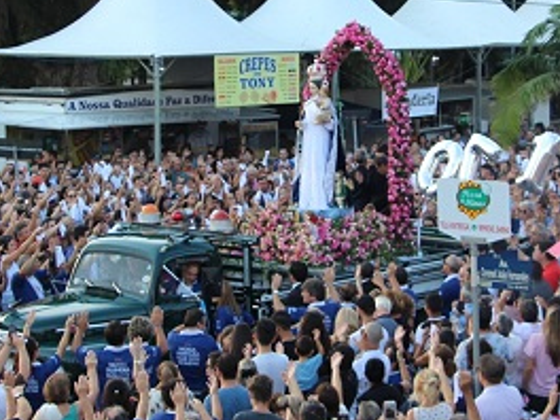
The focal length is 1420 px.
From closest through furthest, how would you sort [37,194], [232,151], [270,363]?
[270,363] < [37,194] < [232,151]

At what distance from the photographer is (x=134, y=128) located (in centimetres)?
3258

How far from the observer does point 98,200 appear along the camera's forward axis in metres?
20.2

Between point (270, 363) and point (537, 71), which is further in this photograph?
point (537, 71)

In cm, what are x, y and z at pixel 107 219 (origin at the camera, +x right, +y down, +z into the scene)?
(-236, 13, 1932)

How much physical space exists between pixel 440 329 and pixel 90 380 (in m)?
2.93

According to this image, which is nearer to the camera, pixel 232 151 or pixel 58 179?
pixel 58 179

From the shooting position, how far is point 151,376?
35.9ft

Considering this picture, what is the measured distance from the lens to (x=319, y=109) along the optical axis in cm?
1782

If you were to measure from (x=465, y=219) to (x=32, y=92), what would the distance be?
71.4ft

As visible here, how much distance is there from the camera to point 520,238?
700 inches

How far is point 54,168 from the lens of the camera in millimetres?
25389

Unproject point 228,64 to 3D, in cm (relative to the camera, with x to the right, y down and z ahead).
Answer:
(-104, -291, 2829)

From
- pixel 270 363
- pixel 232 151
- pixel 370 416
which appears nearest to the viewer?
pixel 370 416

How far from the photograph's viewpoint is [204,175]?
24.0 m

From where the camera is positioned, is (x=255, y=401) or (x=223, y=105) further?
(x=223, y=105)

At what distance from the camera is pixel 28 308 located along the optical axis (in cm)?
1355

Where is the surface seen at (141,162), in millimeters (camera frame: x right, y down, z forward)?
(-2496, -858, 25404)

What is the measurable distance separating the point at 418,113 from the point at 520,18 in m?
10.3

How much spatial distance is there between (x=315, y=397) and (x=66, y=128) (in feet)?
73.2

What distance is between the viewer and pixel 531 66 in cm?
3081

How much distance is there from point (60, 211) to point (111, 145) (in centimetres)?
1275

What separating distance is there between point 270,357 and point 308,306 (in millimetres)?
2491
